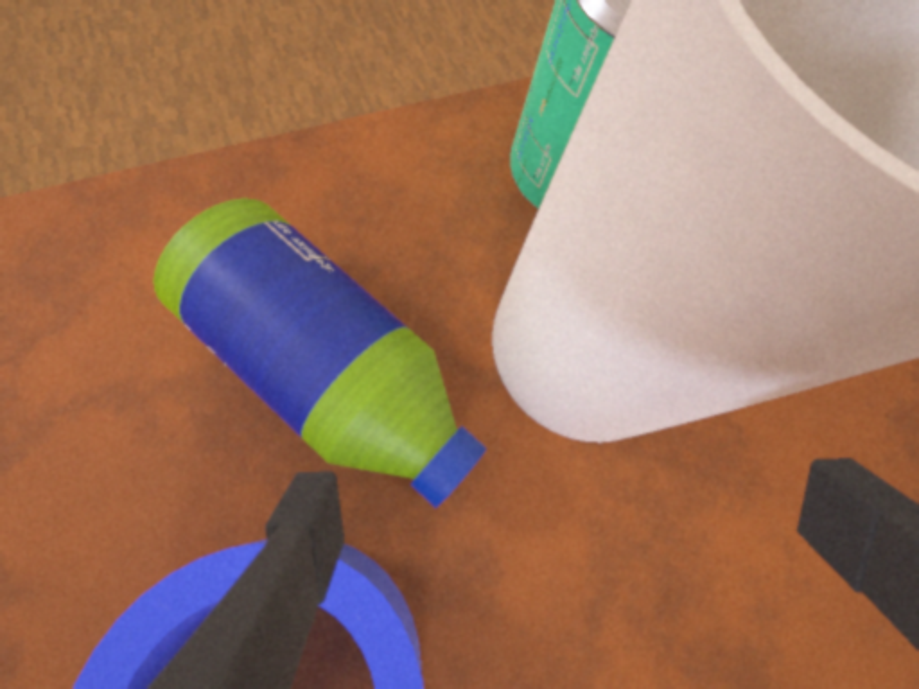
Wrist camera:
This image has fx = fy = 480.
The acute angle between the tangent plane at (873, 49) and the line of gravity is 0°.
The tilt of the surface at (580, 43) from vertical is 0°.
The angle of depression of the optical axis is 70°.
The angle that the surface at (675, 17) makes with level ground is 90°.
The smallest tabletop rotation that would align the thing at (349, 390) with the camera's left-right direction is 41°.
